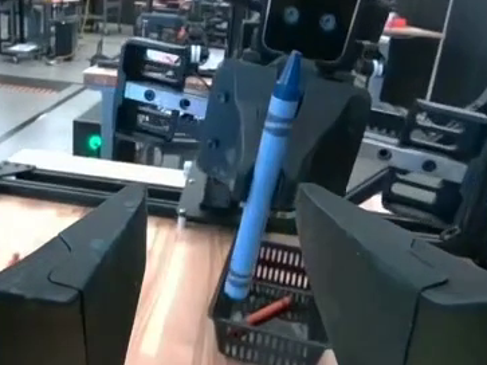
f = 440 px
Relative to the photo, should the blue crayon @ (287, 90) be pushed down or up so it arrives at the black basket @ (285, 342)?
down

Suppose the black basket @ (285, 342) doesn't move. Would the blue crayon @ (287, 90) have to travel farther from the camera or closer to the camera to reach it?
farther

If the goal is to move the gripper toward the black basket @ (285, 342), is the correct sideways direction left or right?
right

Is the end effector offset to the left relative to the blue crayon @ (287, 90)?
yes

